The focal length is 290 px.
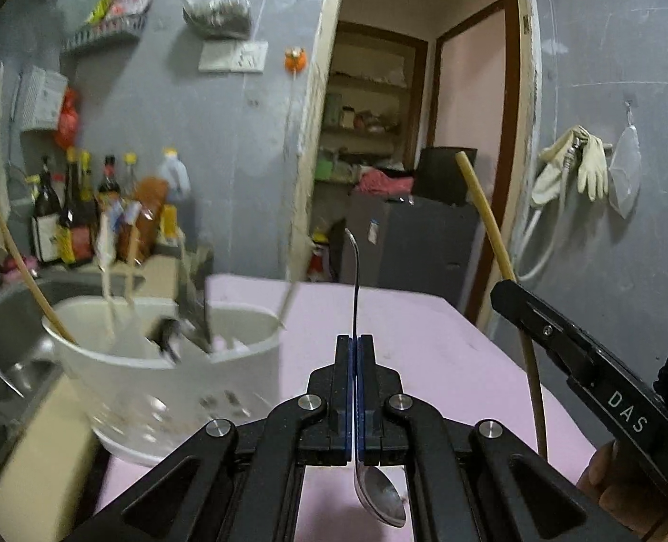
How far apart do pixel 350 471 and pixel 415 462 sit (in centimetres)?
19.2

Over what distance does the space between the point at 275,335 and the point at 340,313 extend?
0.976 feet

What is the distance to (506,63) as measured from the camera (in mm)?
759

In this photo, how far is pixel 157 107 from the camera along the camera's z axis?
570 millimetres

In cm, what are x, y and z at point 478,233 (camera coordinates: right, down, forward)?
(67.9, -17.8, 125.8)

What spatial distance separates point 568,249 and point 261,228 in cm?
95.3

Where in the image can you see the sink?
(6, 329)

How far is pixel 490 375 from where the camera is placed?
1.102 feet

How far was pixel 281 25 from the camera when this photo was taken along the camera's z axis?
55.0cm

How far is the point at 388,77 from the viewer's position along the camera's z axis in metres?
1.742

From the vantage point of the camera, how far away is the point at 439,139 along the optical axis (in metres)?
1.656

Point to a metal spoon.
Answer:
[380, 496]

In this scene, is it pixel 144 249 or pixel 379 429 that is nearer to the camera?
pixel 379 429

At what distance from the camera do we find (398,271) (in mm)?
1245

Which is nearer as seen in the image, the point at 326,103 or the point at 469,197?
the point at 469,197

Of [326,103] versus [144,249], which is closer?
[144,249]

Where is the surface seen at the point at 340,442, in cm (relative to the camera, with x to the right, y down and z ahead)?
(0.1, 4.5, 6.7)

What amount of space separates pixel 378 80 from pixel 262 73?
1497 mm

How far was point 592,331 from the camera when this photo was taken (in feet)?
2.013
